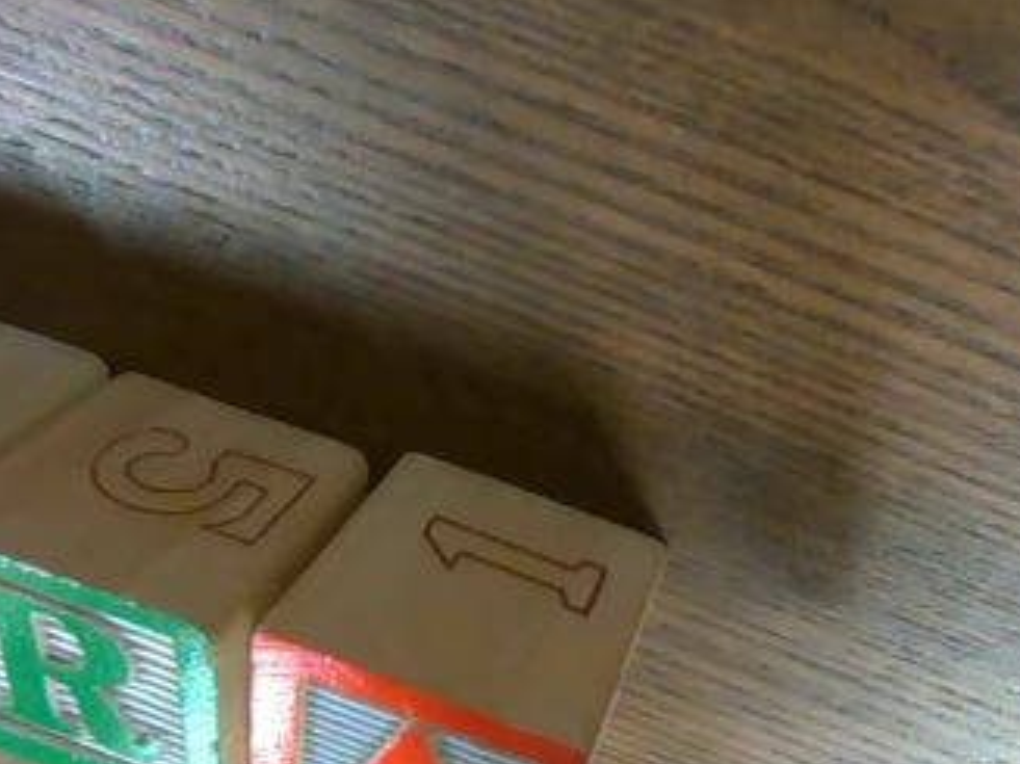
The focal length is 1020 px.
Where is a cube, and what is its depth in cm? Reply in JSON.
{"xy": [441, 650], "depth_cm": 8.8}
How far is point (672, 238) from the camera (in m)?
0.088
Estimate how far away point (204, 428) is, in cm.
10.5
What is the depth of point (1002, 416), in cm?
9.0
